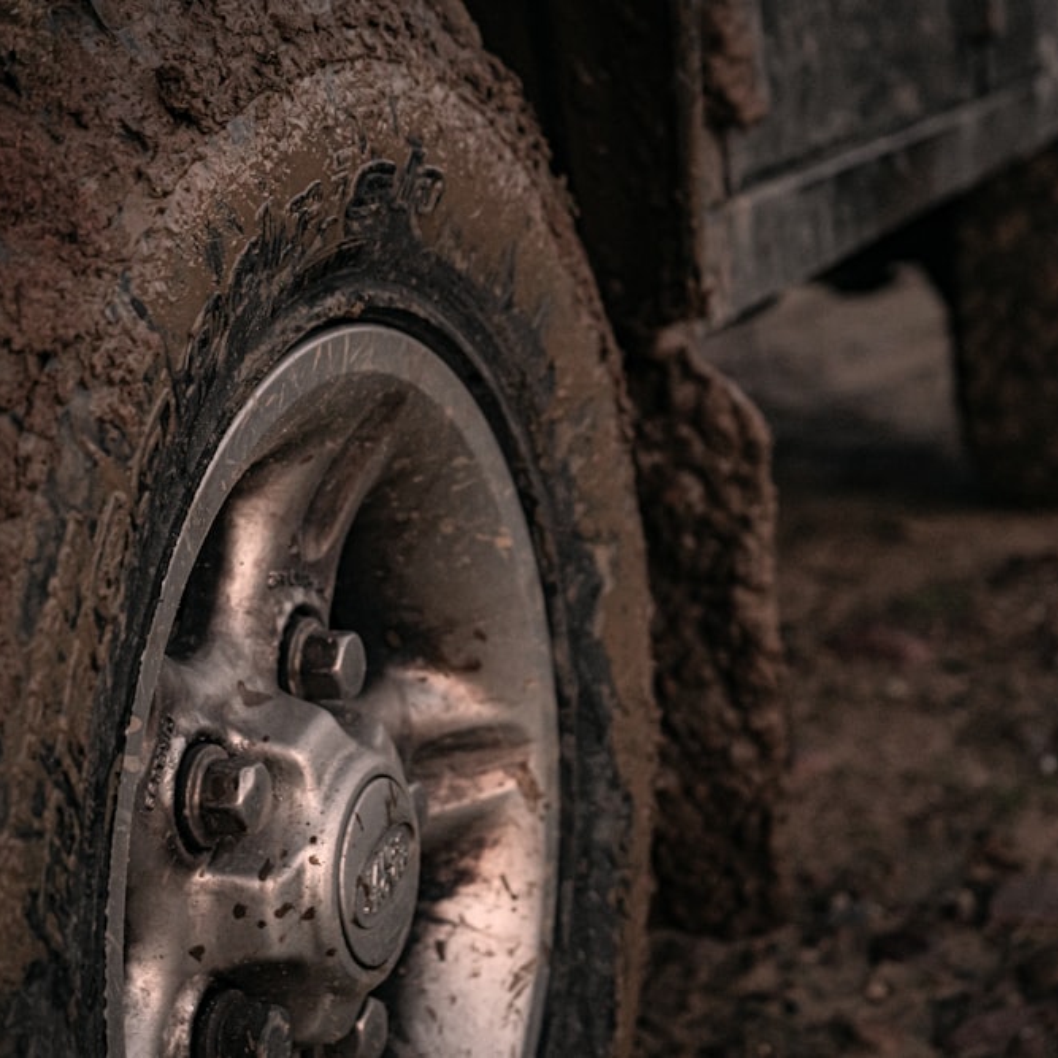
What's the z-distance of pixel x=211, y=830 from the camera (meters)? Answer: Approx. 0.885 meters.
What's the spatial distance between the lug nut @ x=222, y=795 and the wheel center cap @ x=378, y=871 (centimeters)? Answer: Approx. 8.8 centimeters.
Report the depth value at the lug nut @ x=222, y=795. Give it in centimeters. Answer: Approx. 88.0 centimeters.
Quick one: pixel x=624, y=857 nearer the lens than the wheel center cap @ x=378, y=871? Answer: No.
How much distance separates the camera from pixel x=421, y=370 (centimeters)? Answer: Approx. 96.7 centimeters.
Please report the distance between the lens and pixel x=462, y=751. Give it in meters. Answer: Approx. 1.053 meters.
